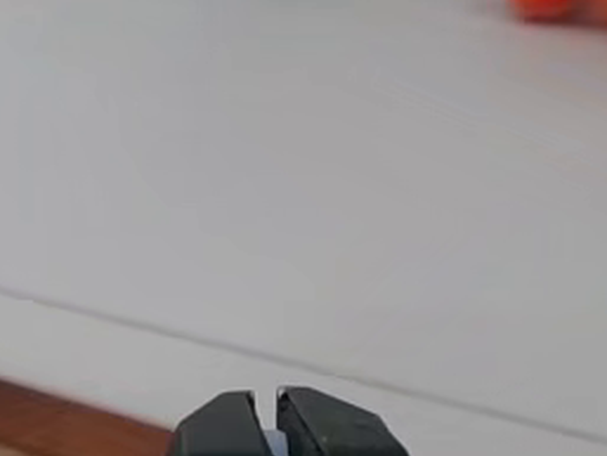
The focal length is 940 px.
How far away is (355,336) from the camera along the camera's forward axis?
0.261 meters

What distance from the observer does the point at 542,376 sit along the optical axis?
25.3 centimetres

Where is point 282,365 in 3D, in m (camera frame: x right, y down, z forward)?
(-0.006, 0.037, 0.247)

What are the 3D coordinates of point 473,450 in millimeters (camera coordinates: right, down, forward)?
(41, 54, 225)

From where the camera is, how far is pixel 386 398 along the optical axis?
239 millimetres

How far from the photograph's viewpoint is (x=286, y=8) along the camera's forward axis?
512 millimetres

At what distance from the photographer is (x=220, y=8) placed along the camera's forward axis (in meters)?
0.506

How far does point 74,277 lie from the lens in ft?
0.894

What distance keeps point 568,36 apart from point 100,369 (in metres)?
0.347

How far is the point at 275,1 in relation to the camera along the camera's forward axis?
20.44 inches

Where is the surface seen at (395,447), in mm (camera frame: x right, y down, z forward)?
(8, 19, 81)

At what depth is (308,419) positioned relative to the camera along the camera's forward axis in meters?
0.086

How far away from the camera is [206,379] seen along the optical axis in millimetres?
238
